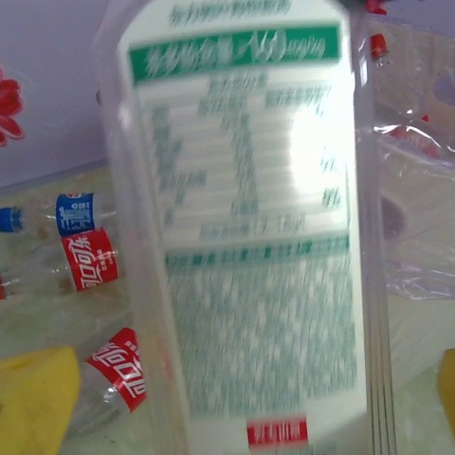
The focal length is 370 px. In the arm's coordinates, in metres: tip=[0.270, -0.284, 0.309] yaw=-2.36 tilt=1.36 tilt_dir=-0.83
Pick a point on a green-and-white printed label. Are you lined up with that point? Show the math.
Green-and-white printed label: at (239, 84)
Spot straight below the gripper: (257, 343)
Gap right in the picture ≈ -0.014 m
Gap up in the picture ≈ 0.016 m
Picture right, in the arm's axes = (cos(yaw), sin(yaw)) = (cos(-2.36), sin(-2.36)) = (-0.710, -0.704)
Picture up, in the arm's axes = (-sin(yaw), cos(yaw)) = (0.704, -0.710)
Move = gap right × picture right + gap up × picture up = -0.014 × (-0.710, -0.704) + 0.016 × (0.704, -0.710) = (0.021, -0.002) m
Target = tip + move = (0.270, -0.284) + (0.021, -0.002) = (0.291, -0.286) m
Distance to move = √(0.021² + (-0.002)²) = 0.021 m
Lined up (within 0.02 m)? 0.021 ≥ 0.02, so no
